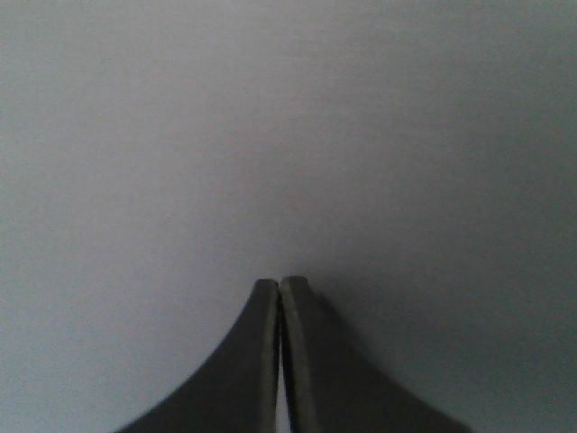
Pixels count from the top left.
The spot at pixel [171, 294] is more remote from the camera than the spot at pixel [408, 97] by 0.03 m.
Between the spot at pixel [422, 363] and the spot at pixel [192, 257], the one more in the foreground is the spot at pixel [422, 363].
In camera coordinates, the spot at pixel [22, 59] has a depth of 0.14 m.
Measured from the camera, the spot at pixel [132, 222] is 0.14 m away.
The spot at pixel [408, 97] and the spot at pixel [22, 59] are 0.12 m apart.
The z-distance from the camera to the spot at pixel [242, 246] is 0.13 m.
